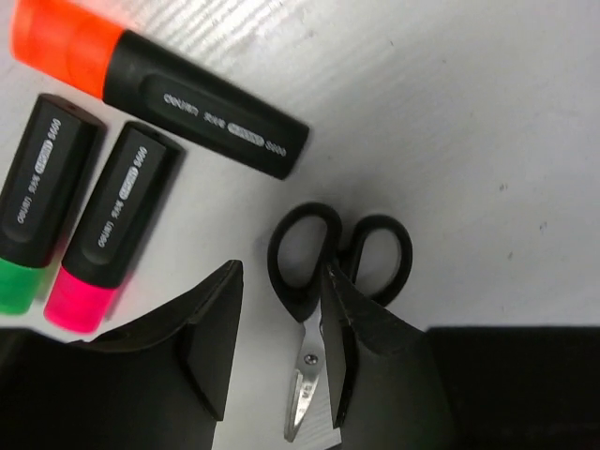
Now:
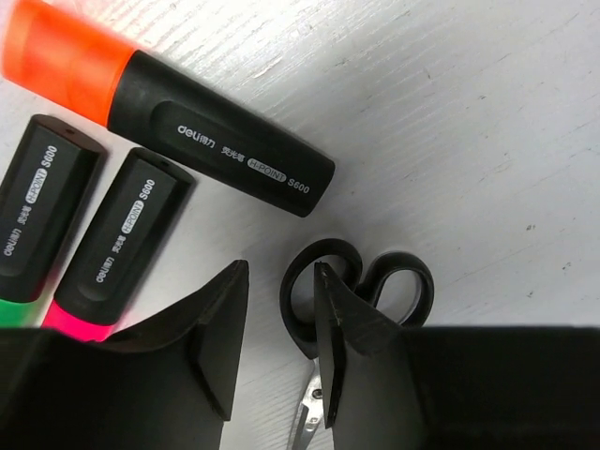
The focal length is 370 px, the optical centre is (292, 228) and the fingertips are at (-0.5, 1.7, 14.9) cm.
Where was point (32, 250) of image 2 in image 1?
[41, 217]
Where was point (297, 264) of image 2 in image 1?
[281, 227]
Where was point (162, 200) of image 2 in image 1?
[154, 166]
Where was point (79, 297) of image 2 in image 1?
[83, 261]
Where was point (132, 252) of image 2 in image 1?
[130, 217]
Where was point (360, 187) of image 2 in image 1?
[336, 152]
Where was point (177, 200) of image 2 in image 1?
[168, 166]
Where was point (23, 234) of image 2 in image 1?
[33, 202]
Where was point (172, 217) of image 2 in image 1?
[165, 184]
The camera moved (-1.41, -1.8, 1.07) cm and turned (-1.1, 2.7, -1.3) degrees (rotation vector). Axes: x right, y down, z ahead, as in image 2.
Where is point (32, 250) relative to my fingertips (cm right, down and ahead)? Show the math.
In image 1: (41, 217)
Lens distortion: small
Without the rotation = (41, 217) rotated by (1.1, -2.7, 1.3) degrees = (15, 203)
Shift in y = 203 - 250 = -47 px
Pixels from centre = 203 - 228 = -25 px
Depth = (focal length * move down - pixels from centre * move ahead) / shift = (370 * (-1.8) - (-25) * 1.07) / (-47) = (-666 - (-26.75)) / (-47) = -639.25 / (-47) = 13.6 cm
Right of the camera = (x - centre x) * depth / focal length = (32 - 292) * 13.6 / 370 = -9.6 cm
Down from the camera = (y - centre y) * depth / focal length = (250 - 228) * 13.6 / 370 = 0.8 cm
Offset = (right, down, depth) - fingertips = (-9.6, 0.8, 13.6) - (-0.5, 1.7, 14.9) = (-9.1, -0.9, -1.3) cm
Between the fingers? no
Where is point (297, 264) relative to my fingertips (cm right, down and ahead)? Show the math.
In image 1: (281, 227)
Lens distortion: small
Without the rotation = (281, 227) rotated by (1.1, -2.7, 1.3) degrees = (264, 219)
Shift in y = 219 - 264 = -45 px
Pixels from centre = 219 - 228 = -9 px
Depth = (focal length * move down - pixels from centre * move ahead) / shift = (370 * (-1.8) - (-9) * 1.07) / (-45) = (-666 - (-9.63)) / (-45) = -656.37 / (-45) = 14.6 cm
Right of the camera = (x - centre x) * depth / focal length = (297 - 292) * 14.6 / 370 = 0.2 cm
Down from the camera = (y - centre y) * depth / focal length = (264 - 228) * 14.6 / 370 = 1.4 cm
Offset = (right, down, depth) - fingertips = (0.2, 1.4, 14.6) - (-0.5, 1.7, 14.9) = (0.7, -0.3, -0.3) cm
Between the fingers? yes
